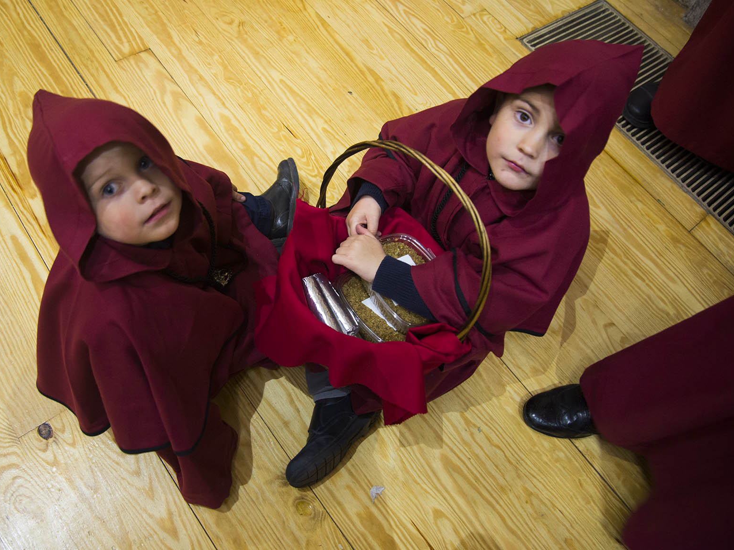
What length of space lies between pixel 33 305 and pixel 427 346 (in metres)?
0.86

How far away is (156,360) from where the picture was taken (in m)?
0.75

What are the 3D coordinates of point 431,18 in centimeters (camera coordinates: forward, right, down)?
(154, 19, -76)

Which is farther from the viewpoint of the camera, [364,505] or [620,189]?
[620,189]

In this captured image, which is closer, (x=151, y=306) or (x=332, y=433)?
(x=151, y=306)

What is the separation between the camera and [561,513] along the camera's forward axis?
3.37 ft

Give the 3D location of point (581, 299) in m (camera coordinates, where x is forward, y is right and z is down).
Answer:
(1.22, 0.50, 0.06)

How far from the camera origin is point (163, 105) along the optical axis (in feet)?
4.36

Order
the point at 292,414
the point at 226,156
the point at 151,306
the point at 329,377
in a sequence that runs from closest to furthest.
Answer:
the point at 151,306 < the point at 329,377 < the point at 292,414 < the point at 226,156

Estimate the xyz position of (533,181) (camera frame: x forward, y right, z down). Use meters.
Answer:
(0.80, 0.26, -0.15)

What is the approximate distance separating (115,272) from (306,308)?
0.28 meters

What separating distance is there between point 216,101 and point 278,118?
17cm

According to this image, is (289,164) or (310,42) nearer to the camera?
(289,164)

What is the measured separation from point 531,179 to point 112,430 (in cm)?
85

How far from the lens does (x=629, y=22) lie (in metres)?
1.59

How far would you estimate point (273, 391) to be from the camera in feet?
3.58

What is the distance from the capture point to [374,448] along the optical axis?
105cm

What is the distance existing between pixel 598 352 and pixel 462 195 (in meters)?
0.64

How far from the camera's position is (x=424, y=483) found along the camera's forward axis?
103cm

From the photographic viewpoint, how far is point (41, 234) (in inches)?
46.0

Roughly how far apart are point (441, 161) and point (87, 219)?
59cm

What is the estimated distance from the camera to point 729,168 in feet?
4.44

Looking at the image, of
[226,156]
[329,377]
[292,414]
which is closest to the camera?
[329,377]
